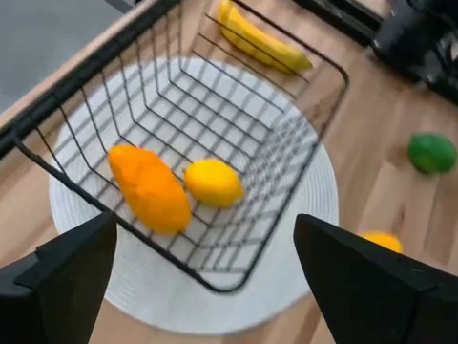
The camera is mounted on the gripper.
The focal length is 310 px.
Assuming grippers parked at each side edge of the image and the closer one picks things up, will the right gripper pick up the orange mango?
1) yes
2) no

2) no

Bucketing x into two bins where bin 0 is the left half, which does the orange mango fall in, column 0 or column 1?
1) column 1
2) column 0

2) column 0

